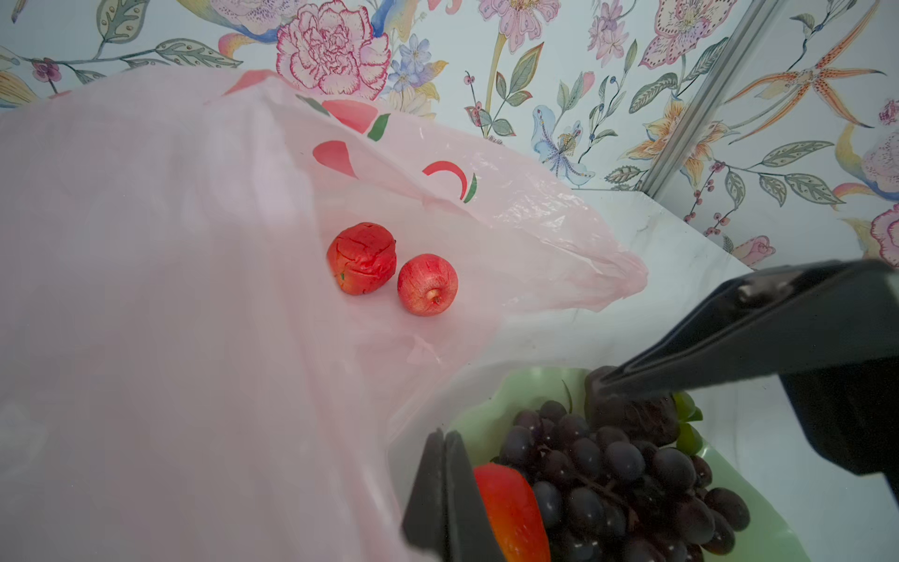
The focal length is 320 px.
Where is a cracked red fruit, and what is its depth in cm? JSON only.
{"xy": [363, 258], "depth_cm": 30.7}
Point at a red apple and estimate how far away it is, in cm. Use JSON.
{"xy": [428, 284], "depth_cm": 30.2}
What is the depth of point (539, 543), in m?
0.131
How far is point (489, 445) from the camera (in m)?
0.203
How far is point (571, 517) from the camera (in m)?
0.149
